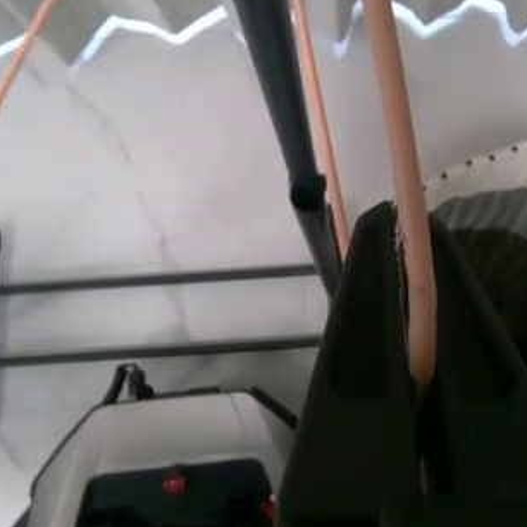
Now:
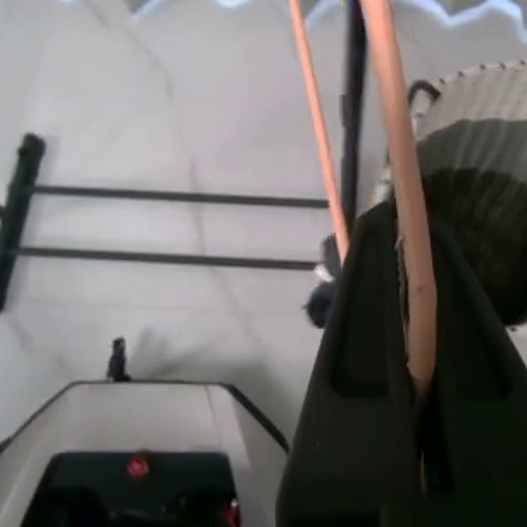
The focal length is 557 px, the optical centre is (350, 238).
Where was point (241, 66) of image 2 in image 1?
[199, 114]
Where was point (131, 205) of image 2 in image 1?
[103, 294]
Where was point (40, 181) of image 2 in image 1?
[1, 281]
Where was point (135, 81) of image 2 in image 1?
[84, 148]
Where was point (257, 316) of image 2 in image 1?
hidden
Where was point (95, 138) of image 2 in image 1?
[52, 221]
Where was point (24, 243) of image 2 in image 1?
out of view
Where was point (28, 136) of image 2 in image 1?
out of view
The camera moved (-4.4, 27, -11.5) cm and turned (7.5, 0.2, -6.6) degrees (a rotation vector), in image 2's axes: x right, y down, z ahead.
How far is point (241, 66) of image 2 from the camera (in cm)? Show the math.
Match in image 1: (199, 114)
Lens distortion: small
Without the rotation = (199, 114) rotated by (-7.5, -0.2, 6.6) degrees = (211, 172)
Disparity in y = 172 - 66 = 106 px
Pixels from centre = 172 - 238 = -66 px
Depth = (focal length * move down - pixels from centre * move ahead) / disparity = (557 * 27 - (-66) * (-11.5)) / 106 = (15039 - 759) / 106 = 14280 / 106 = 134.7 cm
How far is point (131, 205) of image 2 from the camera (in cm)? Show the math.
Match in image 1: (103, 294)
Lens distortion: small
Without the rotation = (103, 294) rotated by (-7.5, -0.2, 6.6) degrees = (87, 339)
Disparity in y = 339 - 205 = 134 px
Pixels from centre = 339 - 238 = 101 px
Depth = (focal length * move down - pixels from centre * move ahead) / disparity = (557 * 27 - 101 * (-11.5)) / 134 = (15039 - (-1161.5)) / 134 = 16200.5 / 134 = 120.9 cm
